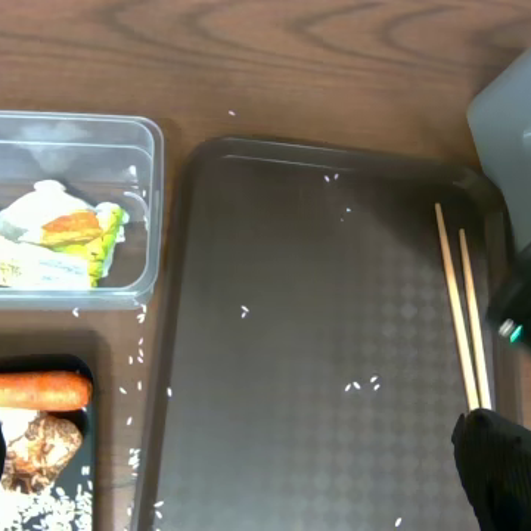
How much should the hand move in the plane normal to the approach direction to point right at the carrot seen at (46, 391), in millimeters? Left by 137 millimeters and down by 166 millimeters
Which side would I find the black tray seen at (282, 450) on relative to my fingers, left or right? Right
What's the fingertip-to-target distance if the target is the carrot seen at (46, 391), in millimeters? ~297 millimeters
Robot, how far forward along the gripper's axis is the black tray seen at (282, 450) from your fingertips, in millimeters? ~204 millimeters
